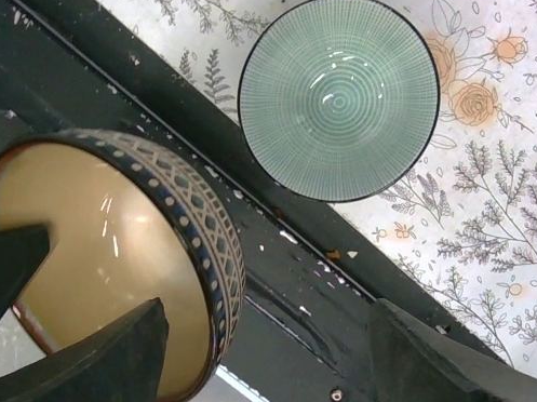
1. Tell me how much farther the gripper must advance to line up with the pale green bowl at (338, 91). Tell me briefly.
The pale green bowl: 18.3 cm.
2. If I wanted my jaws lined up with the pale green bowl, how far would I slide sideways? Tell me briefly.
Looks like 4.5 cm right.
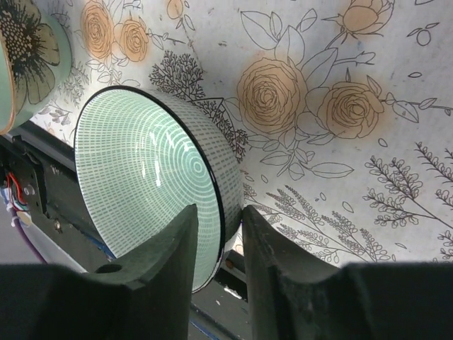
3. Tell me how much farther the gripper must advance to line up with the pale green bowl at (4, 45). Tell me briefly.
The pale green bowl at (4, 45): 9.3 cm.
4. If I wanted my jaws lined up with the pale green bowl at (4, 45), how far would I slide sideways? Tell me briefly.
Looks like 12.9 cm left.
